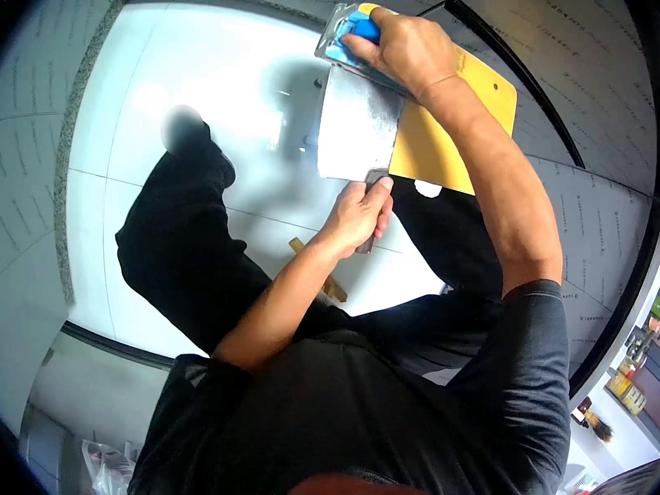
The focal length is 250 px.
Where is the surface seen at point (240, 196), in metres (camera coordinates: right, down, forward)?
(-0.270, -0.152, 0.718)

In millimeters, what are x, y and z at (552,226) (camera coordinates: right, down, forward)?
(225, -20, 183)

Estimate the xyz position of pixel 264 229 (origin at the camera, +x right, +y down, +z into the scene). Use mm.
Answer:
(-210, -55, 792)

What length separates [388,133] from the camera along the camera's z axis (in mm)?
321

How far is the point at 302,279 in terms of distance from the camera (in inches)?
12.83

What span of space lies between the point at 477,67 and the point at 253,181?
63.7 centimetres

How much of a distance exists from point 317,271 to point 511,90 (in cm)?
51.0

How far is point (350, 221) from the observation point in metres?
0.310

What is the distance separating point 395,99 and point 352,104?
0.216ft

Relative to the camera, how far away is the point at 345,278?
100.3 cm

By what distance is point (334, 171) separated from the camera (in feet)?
1.065

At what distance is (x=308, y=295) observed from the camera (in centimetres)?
34.2

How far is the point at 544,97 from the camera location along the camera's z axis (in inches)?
13.16

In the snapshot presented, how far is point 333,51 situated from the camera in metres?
0.249

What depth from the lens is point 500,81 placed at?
0.324 meters
